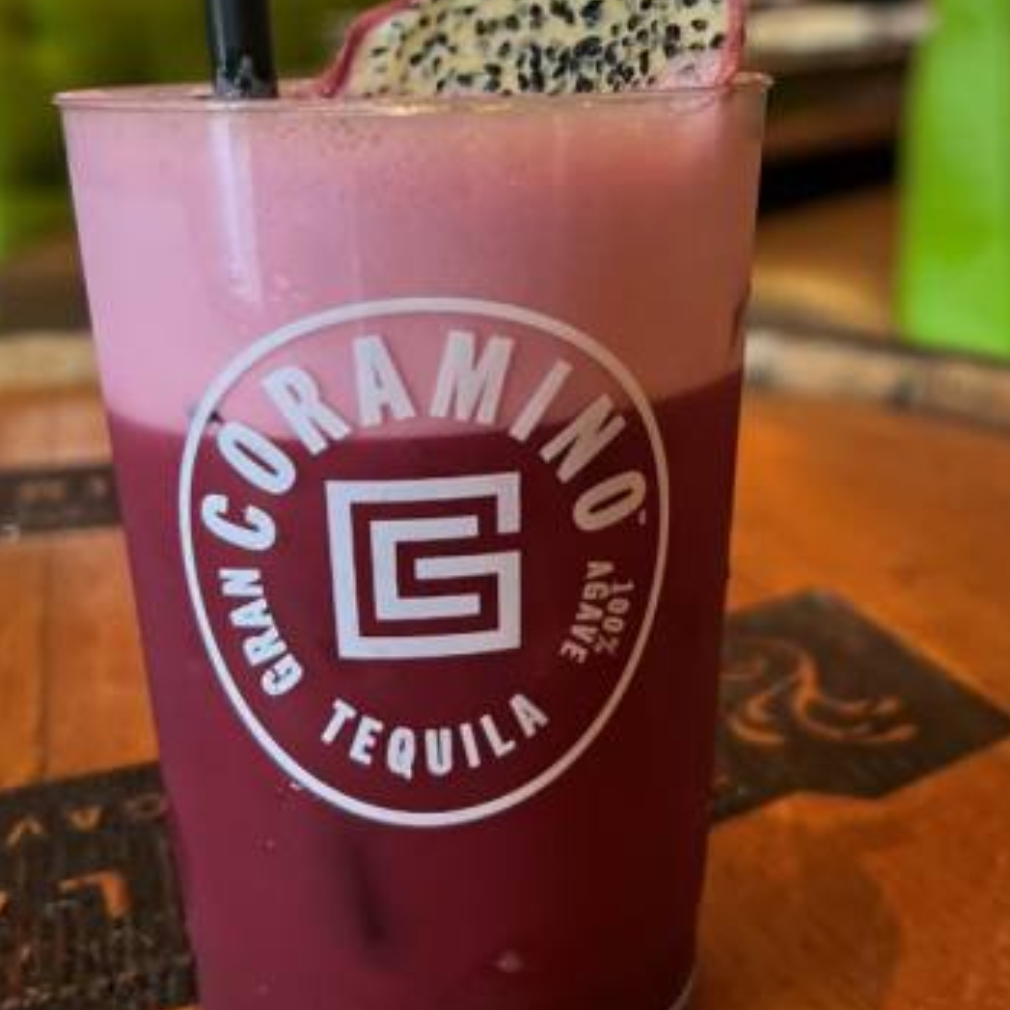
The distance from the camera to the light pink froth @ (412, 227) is 291mm.
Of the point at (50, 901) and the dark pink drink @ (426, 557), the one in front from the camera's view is the dark pink drink @ (426, 557).
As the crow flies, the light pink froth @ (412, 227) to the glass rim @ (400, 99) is 14mm.
